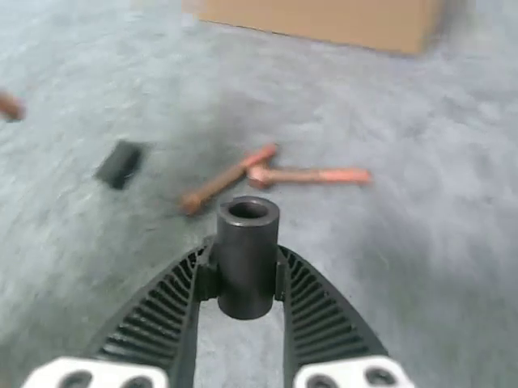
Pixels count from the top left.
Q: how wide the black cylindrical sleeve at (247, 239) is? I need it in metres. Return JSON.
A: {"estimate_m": 0.020}
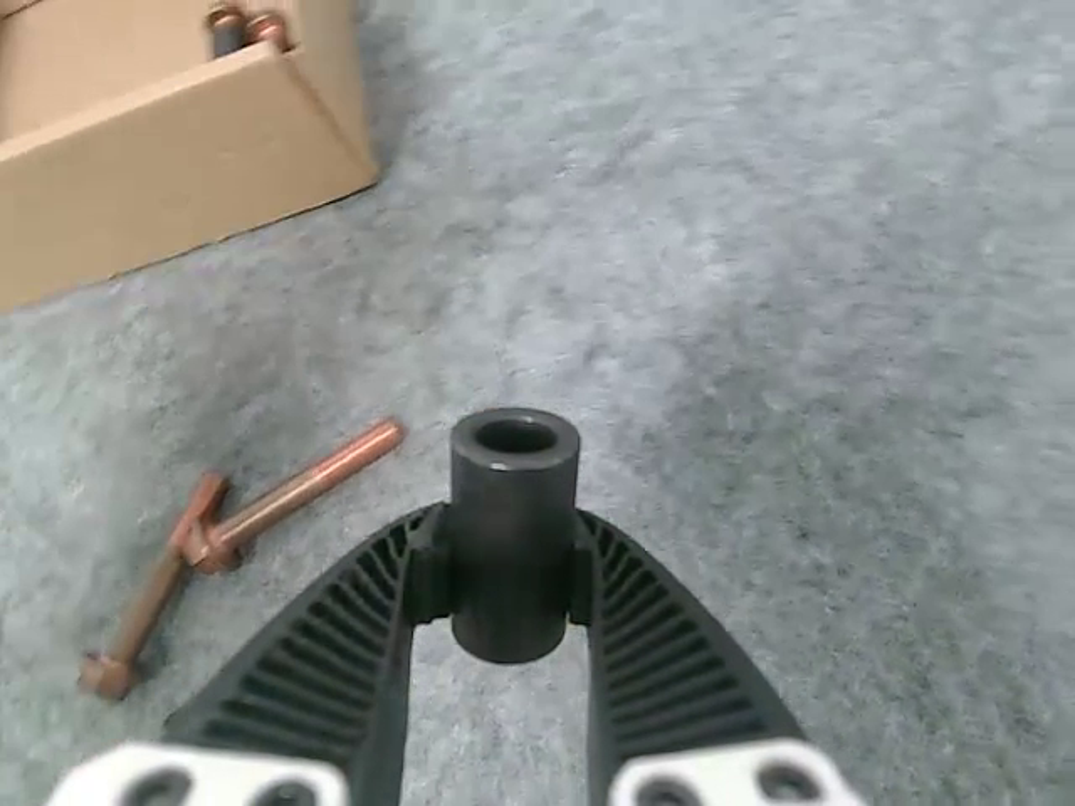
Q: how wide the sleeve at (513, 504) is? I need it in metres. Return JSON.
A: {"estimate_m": 0.019}
